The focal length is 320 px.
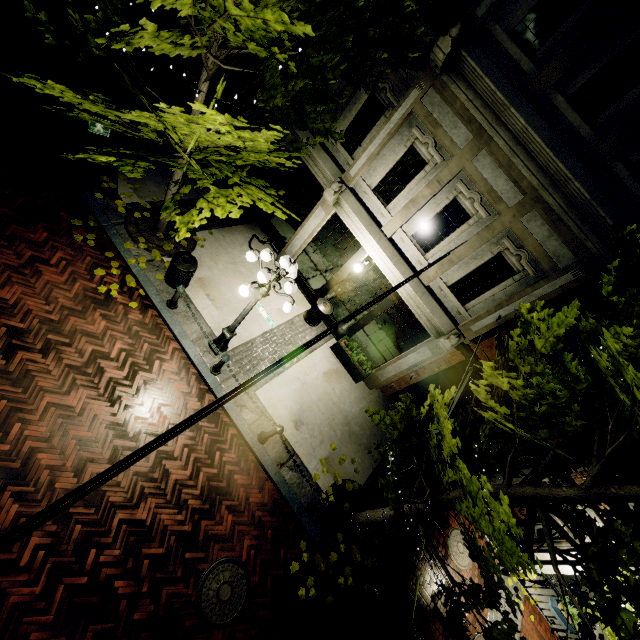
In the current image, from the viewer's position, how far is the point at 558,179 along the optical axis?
595cm

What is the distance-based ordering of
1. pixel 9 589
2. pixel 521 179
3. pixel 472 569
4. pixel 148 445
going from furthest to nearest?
1. pixel 472 569
2. pixel 521 179
3. pixel 9 589
4. pixel 148 445

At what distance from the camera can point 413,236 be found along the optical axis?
8.23 m

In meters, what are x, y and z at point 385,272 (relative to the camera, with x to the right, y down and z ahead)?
(1.79, -1.30, 8.75)

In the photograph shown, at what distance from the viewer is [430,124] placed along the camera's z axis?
275 inches

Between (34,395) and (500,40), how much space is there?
10.8 m

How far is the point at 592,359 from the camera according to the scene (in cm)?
442

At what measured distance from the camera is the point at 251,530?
22.1ft

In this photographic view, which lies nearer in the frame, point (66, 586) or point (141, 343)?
point (66, 586)

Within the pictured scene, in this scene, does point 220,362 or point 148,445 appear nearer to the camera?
point 148,445

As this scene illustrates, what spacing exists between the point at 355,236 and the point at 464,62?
422 cm

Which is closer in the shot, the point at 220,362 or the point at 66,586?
the point at 66,586

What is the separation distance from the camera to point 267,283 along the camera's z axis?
6160 mm

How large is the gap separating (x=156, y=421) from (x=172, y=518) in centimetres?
187

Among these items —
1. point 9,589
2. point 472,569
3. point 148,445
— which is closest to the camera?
point 148,445

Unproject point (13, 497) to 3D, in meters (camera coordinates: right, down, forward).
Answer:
(-4.85, 2.81, 5.06)

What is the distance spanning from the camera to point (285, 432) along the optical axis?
812 centimetres

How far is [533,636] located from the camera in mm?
9461

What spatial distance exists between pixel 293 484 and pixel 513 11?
1048 cm

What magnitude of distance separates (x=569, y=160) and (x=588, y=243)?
1574mm

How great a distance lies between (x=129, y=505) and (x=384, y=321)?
7.36 meters

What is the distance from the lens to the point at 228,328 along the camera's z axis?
24.7 feet

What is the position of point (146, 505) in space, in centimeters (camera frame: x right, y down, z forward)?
(-322, 344, 594)
